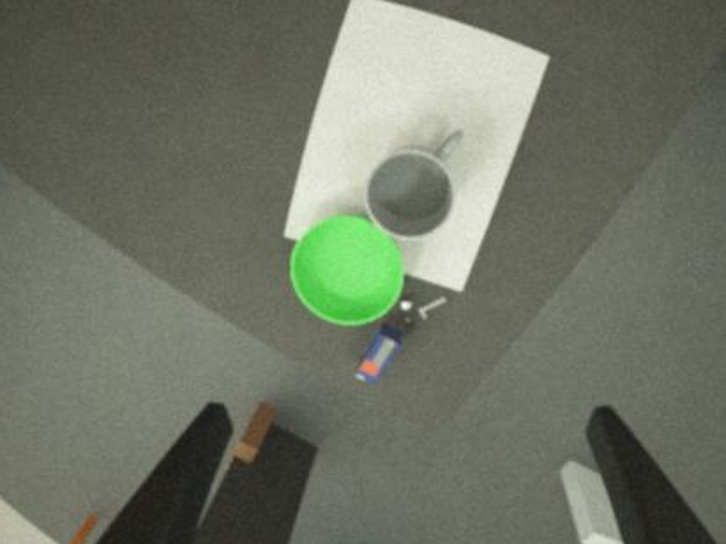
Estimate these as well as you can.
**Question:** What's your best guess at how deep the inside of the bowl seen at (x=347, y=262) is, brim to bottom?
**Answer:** approx. 1.2 inches

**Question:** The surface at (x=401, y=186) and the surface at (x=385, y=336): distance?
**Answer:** approx. 6.8 inches

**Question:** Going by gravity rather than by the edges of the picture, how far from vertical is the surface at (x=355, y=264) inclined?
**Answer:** approx. 90 deg

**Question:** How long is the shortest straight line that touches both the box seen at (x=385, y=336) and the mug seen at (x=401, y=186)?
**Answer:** approx. 5.0 inches

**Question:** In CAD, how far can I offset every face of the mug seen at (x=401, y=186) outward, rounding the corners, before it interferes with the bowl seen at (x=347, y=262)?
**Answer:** approx. 0.4 inches

